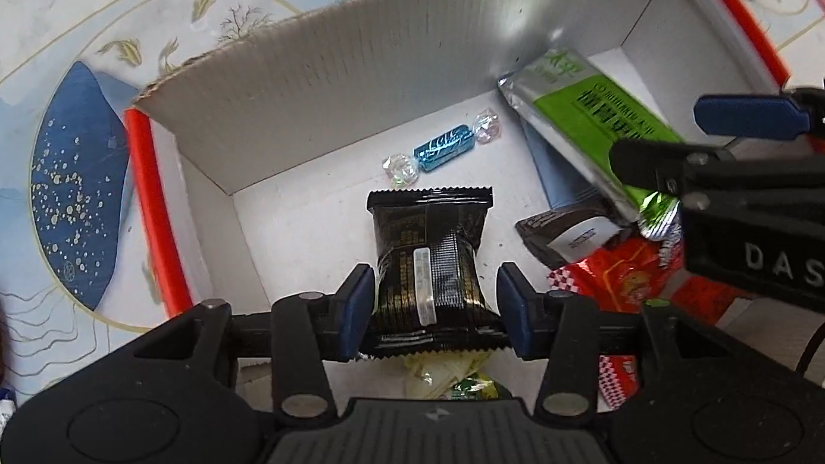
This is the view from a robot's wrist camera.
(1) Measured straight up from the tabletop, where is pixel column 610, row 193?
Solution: 5.5 centimeters
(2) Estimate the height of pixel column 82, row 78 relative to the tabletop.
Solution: 0.0 centimeters
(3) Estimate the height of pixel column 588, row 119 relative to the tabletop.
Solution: 5.2 centimeters
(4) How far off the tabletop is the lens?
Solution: 23.5 centimeters
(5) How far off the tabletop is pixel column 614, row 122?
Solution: 5.6 centimeters
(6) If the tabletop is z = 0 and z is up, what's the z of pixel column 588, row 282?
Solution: 5.1 centimeters
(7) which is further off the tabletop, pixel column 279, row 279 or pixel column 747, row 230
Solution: pixel column 747, row 230
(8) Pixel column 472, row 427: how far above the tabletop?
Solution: 17.0 centimeters
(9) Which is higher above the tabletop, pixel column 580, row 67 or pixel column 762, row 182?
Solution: pixel column 762, row 182
